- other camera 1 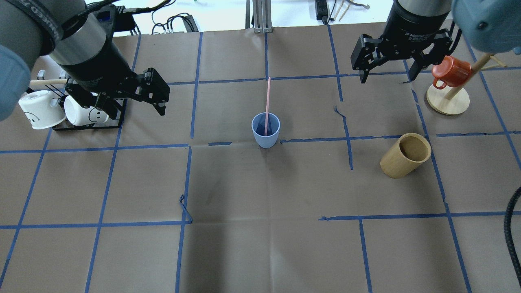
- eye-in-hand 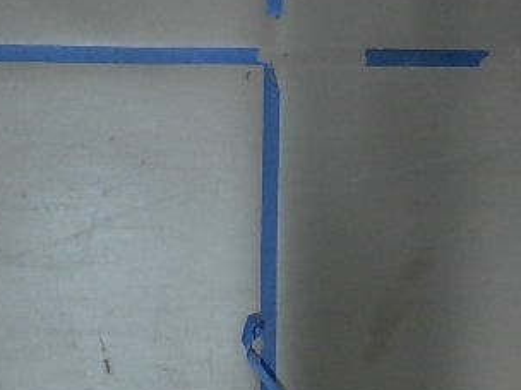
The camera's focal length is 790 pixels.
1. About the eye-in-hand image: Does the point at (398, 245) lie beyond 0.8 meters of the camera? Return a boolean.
false
